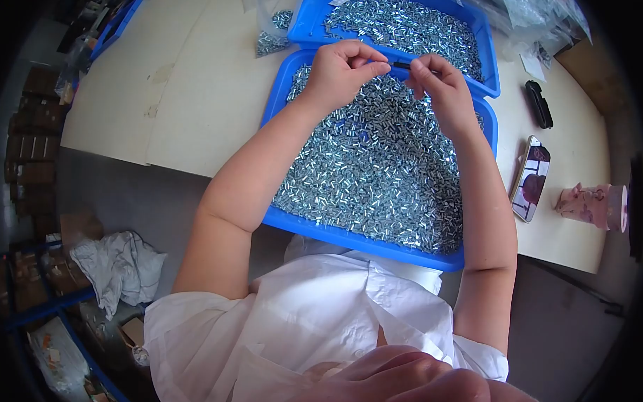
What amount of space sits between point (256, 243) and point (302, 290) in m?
0.946

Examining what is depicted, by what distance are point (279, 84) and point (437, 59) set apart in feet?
0.787

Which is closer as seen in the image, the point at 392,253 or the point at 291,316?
the point at 291,316

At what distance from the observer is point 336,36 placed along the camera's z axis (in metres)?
0.318

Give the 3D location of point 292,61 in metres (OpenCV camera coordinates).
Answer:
(-0.046, -0.234, 0.308)

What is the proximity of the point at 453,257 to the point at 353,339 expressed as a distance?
0.750 ft

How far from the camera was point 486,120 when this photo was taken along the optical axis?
276 mm

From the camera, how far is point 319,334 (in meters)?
0.184

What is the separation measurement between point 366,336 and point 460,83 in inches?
11.40

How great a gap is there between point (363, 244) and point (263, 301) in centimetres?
18.3

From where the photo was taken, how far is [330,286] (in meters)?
0.228

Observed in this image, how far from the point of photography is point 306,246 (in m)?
0.455

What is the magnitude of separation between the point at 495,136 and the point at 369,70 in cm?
24.6

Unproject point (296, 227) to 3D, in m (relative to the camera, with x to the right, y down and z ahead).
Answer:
(-0.038, 0.041, 0.337)

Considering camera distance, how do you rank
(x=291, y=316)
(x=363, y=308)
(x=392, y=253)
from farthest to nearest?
(x=392, y=253)
(x=363, y=308)
(x=291, y=316)

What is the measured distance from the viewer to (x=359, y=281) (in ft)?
0.852

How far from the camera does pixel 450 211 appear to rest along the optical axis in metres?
0.299

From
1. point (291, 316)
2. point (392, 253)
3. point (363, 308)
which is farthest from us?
point (392, 253)

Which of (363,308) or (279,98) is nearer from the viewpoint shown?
(363,308)

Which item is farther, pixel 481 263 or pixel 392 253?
pixel 392 253

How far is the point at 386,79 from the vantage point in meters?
0.301

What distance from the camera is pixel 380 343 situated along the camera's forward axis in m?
0.173

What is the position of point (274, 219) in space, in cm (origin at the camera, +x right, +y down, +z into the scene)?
(-7.6, 2.9, 34.5)
